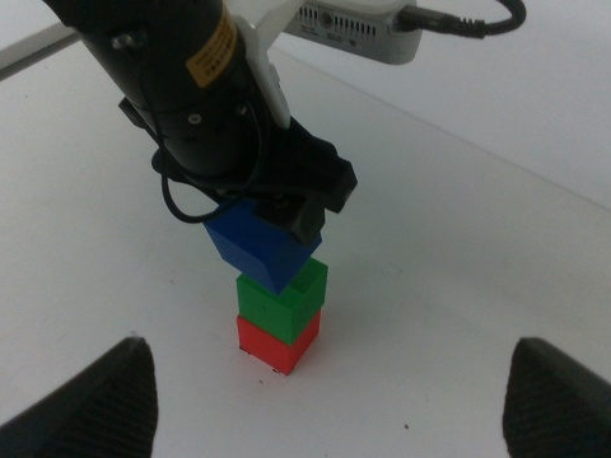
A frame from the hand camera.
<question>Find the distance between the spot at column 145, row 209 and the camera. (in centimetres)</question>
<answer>About 57.9 cm.</answer>
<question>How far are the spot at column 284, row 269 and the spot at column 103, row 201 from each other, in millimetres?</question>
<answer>Best guess: 292 mm.</answer>
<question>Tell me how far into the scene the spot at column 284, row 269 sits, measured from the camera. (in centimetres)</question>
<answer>It's about 36.7 cm away.</answer>
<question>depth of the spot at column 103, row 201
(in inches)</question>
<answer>Close to 22.9 in.</answer>
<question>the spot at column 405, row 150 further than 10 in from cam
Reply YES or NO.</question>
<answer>YES</answer>
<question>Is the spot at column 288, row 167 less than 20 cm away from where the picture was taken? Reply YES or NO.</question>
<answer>NO</answer>
